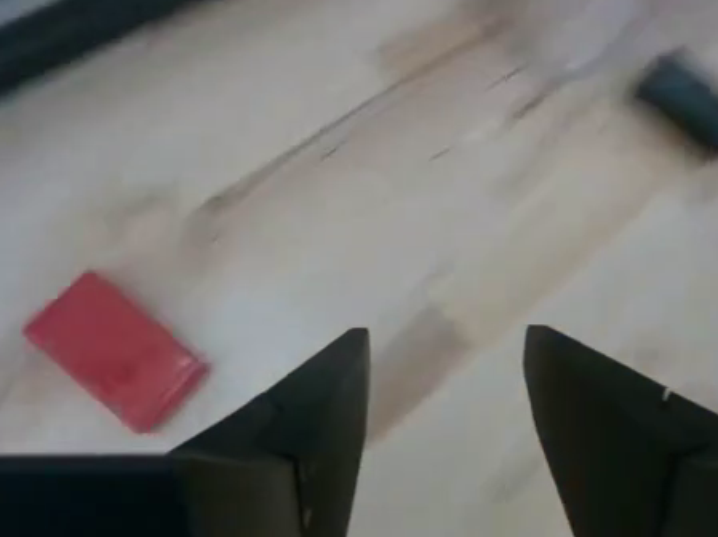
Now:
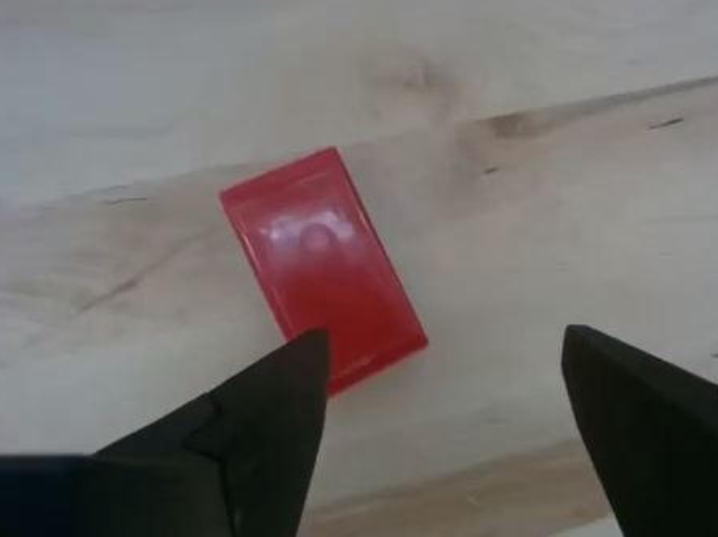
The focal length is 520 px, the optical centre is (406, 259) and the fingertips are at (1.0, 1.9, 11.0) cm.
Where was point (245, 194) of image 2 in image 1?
[37, 323]
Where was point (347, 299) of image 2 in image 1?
[135, 357]
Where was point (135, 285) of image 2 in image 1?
out of view
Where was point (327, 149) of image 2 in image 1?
[85, 273]
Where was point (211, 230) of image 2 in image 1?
[30, 359]
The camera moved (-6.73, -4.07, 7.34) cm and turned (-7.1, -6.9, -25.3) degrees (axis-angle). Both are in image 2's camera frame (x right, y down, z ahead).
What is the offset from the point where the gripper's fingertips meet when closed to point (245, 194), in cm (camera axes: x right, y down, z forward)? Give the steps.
Same point in image 1: (37, 323)
Lens distortion: small
With the camera's turn undone = (37, 323) rotated by (7.1, 6.9, 25.3) degrees = (140, 118)
Shift in x = 140 - 245 = -105 px
Pixels from centre = 140 - 406 = -266 px
Depth = (focal length · move right - pixels from centre · move ahead) / shift = (520 · (-6.73) - (-266) · 7.34) / (-105) = (-3499.6 - (-1952.44)) / (-105) = -1547.16 / (-105) = 14.7 cm
Right of the camera = (x - centre x) · depth / focal length = (245 - 406) · 14.7 / 520 = -4.6 cm
Down from the camera = (y - centre y) · depth / focal length = (194 - 259) · 14.7 / 520 = -1.8 cm
From the fingertips = (right, down, depth) - fingertips = (-4.6, -1.8, 14.7) - (1.0, 1.9, 11.0) = (-5.6, -3.7, 3.7) cm
Between the fingers? no
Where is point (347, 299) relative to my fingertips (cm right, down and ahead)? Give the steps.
Same point in image 1: (135, 357)
Lens distortion: small
With the camera's turn undone = (135, 357) rotated by (7.1, 6.9, 25.3) degrees = (208, 186)
Shift in x = 208 - 347 = -139 px
Pixels from centre = 208 - 406 = -198 px
Depth = (focal length · move right - pixels from centre · move ahead) / shift = (520 · (-6.73) - (-198) · 7.34) / (-139) = (-3499.6 - (-1453.32)) / (-139) = -2046.28 / (-139) = 14.7 cm
Right of the camera = (x - centre x) · depth / focal length = (347 - 406) · 14.7 / 520 = -1.7 cm
Down from the camera = (y - centre y) · depth / focal length = (299 - 259) · 14.7 / 520 = 1.1 cm
From the fingertips = (right, down, depth) - fingertips = (-1.7, 1.1, 14.7) - (1.0, 1.9, 11.0) = (-2.7, -0.8, 3.7) cm
Between the fingers? no
